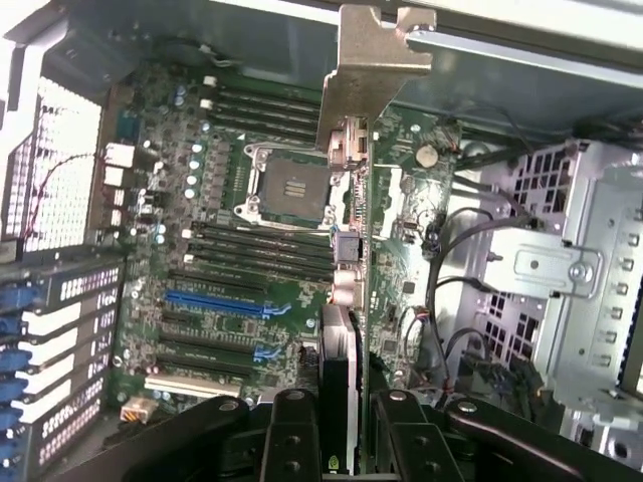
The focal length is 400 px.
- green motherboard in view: Yes
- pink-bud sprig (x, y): Not visible
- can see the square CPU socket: Yes
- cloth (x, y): No cloth in this image
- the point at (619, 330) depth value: 30.2 cm
